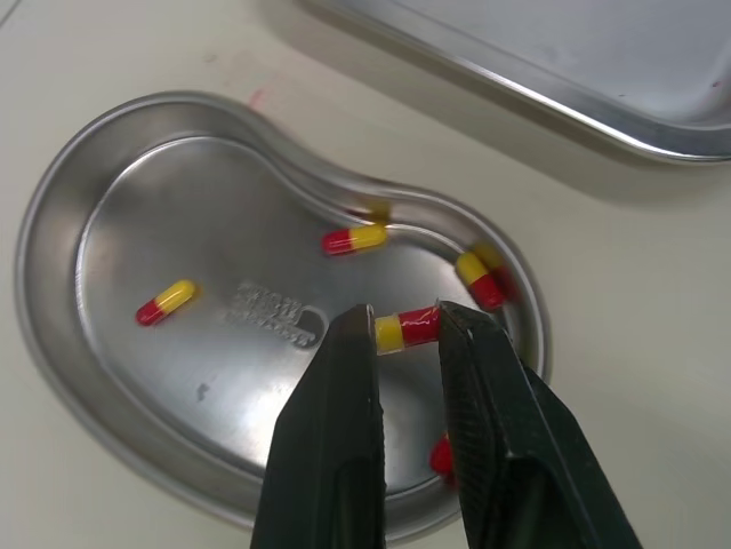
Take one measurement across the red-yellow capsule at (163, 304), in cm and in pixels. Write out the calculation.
Physical size ≈ 2.4 cm
Edge pixels: (138, 322), (193, 284)
Apparent size = sqrt((193 - 138)^2 + (322 - 284)^2) = 67 px
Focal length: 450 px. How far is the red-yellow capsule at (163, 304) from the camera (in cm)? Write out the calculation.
Distance from the camera = focal length * physical size / apparent size = 450 * 2.4 / 67 = 16.1 cm
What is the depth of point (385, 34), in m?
0.157
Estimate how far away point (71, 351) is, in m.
0.164
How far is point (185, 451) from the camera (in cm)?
15.4
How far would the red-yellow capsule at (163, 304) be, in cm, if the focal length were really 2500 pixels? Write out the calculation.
Distance from the camera = focal length * physical size / apparent size = 2500 * 2.4 / 67 = 89.6 cm
